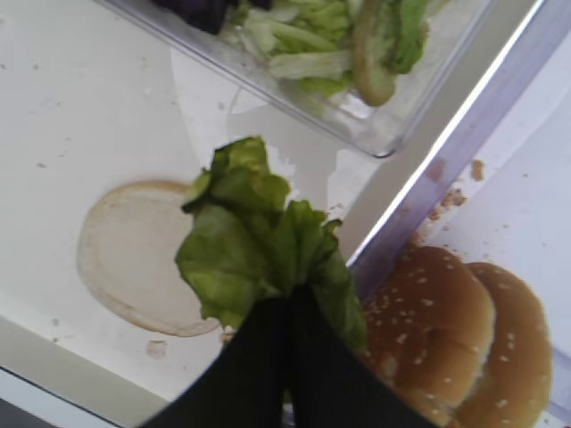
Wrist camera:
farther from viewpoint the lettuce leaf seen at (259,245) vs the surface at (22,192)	The surface at (22,192).
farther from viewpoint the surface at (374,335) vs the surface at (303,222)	The surface at (374,335).
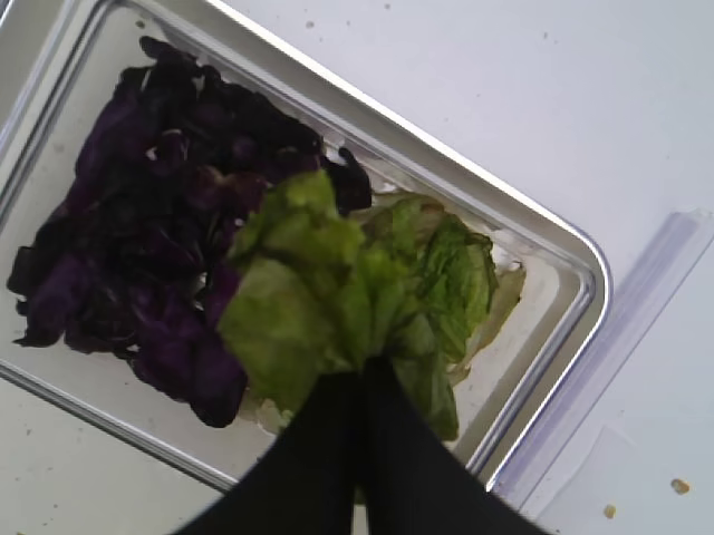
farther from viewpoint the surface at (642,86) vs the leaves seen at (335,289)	The surface at (642,86).
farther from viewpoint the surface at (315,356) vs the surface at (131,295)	The surface at (131,295).
